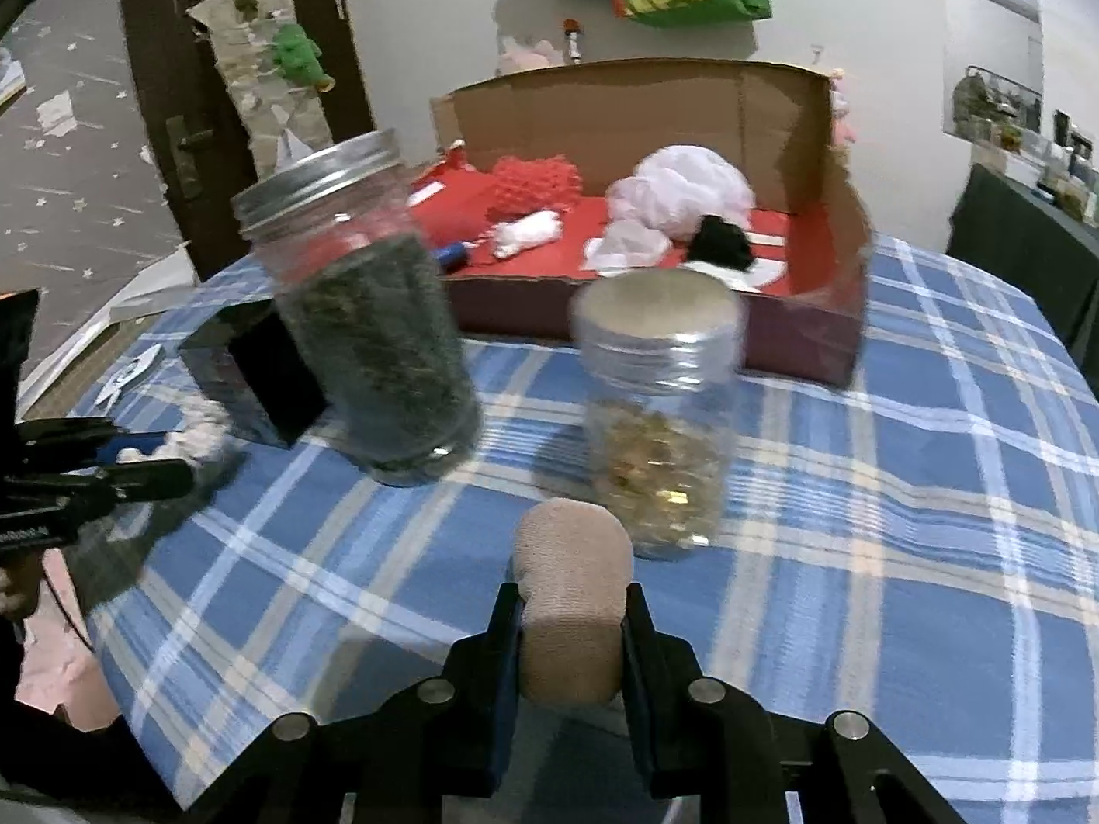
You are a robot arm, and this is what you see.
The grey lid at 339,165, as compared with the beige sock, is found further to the left in the image.
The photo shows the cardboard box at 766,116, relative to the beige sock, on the right.
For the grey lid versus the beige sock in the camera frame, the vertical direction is up.
